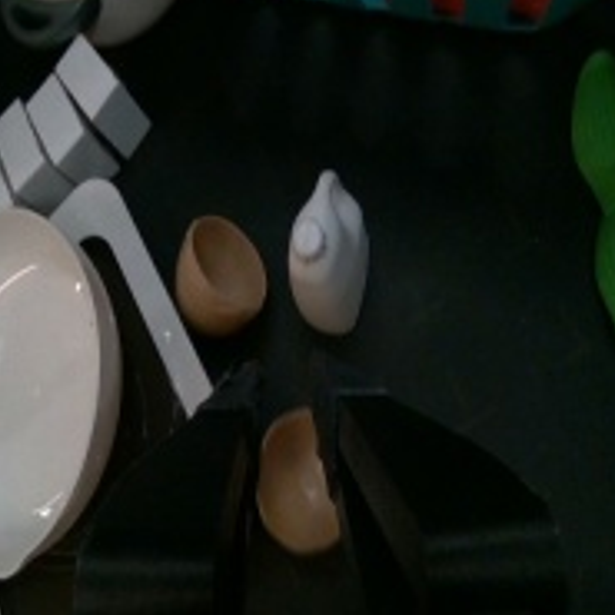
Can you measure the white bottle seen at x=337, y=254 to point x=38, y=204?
about 17.8 centimetres
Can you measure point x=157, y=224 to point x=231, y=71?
about 8.0 centimetres
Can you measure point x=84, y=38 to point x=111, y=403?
about 16.5 centimetres
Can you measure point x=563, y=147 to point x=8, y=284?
about 27.5 centimetres
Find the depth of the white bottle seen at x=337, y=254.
about 21.2 centimetres
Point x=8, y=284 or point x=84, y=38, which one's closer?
point x=8, y=284
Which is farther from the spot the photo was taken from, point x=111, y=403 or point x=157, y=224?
point x=157, y=224
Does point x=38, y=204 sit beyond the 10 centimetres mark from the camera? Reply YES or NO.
YES
